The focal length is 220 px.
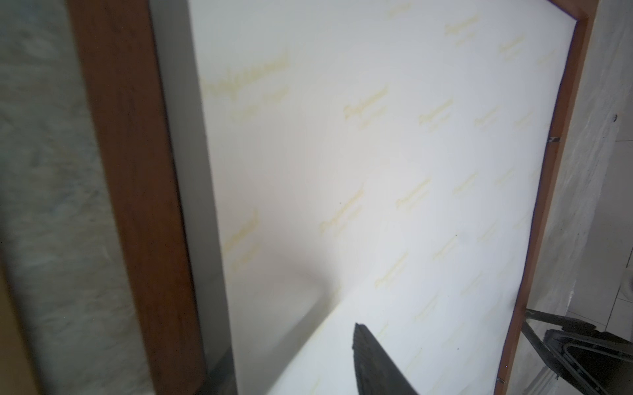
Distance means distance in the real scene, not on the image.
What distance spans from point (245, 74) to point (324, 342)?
11.2 centimetres

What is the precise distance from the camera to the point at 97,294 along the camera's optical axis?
0.068m

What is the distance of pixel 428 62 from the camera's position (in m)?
0.099

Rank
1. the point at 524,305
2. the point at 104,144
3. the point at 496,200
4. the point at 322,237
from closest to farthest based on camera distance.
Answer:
the point at 104,144
the point at 322,237
the point at 496,200
the point at 524,305

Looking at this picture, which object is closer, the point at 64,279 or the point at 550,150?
the point at 64,279

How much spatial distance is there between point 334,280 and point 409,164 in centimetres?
6.3

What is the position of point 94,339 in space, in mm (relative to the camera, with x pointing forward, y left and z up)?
(69, 67, -38)

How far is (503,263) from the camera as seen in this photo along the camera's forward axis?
8.17 inches

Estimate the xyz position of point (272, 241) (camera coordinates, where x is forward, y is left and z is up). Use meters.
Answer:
(0.083, 0.013, -0.011)

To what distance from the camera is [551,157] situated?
20.0 centimetres

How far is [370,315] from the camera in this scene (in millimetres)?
120

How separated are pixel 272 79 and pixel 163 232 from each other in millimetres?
57

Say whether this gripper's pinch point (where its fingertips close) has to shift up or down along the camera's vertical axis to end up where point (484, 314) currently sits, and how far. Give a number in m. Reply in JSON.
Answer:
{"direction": "down", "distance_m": 0.042}

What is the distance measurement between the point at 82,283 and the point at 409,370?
184 mm

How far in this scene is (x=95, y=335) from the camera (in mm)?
69

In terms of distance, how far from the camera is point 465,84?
0.117 m

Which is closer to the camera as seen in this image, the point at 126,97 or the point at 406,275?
the point at 126,97

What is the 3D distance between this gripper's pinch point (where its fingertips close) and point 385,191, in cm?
7.0

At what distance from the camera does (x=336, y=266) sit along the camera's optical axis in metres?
0.101

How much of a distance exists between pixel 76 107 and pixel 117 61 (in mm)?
16

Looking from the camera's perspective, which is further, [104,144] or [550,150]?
[550,150]

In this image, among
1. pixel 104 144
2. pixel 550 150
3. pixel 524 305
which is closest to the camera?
pixel 104 144

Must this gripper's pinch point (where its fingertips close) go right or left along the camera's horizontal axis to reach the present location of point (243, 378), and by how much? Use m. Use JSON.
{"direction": "left", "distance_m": 0.018}

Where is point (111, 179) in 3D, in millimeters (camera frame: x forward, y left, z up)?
(63, 55, 8)

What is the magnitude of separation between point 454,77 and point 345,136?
75 mm

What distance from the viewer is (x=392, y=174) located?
0.102 m

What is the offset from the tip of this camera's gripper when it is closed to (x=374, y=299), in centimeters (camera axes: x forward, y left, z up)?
(2.4, -3.7, 0.6)
